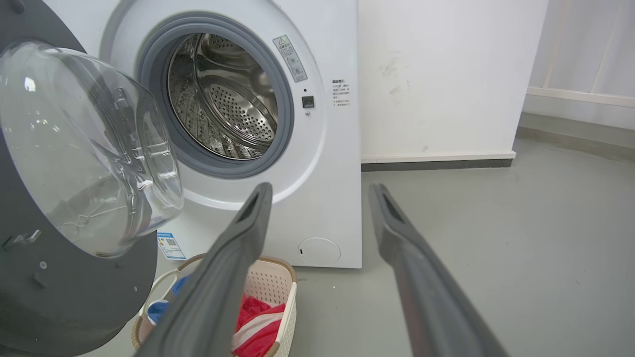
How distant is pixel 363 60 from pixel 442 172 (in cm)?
59.6

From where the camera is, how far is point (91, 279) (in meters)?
0.250

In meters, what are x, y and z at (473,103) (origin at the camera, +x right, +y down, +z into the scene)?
(0.621, -0.289, 0.948)

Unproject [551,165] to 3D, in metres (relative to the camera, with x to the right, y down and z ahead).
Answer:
(1.024, -0.051, 1.022)

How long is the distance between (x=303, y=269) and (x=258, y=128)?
0.524 meters

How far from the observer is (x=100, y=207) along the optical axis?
0.274m

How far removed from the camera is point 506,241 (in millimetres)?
718

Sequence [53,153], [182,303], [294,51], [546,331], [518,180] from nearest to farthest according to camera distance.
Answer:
[182,303] → [53,153] → [294,51] → [546,331] → [518,180]

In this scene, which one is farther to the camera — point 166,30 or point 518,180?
point 518,180

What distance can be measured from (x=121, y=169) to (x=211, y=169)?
29.1cm

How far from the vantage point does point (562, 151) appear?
1105 mm

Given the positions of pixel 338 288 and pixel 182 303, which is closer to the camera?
pixel 182 303

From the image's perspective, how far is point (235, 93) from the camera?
86.3cm

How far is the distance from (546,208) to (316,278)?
2.703ft

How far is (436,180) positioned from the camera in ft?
3.408

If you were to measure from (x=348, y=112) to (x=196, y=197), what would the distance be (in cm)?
43.7

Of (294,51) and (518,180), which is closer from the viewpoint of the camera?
(294,51)

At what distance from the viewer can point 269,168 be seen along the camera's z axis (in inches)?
22.17

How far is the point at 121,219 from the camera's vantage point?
29.3 cm

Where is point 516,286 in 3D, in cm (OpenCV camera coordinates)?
(50.5, 27.6, 59.5)

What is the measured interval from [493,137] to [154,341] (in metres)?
1.243

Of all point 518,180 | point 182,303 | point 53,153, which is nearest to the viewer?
point 182,303

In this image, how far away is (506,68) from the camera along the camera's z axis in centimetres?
86.7
